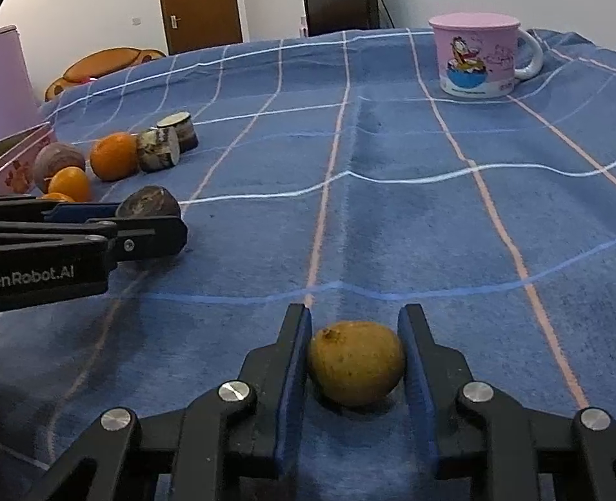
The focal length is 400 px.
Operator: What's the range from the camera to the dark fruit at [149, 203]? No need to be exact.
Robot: Around 7 inches.
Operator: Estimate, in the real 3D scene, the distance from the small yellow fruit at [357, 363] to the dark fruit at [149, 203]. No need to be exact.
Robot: Around 6 inches.
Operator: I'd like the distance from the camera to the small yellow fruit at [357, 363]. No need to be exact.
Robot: Around 4 inches.
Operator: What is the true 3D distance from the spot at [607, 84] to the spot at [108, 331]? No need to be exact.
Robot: Around 15 inches.
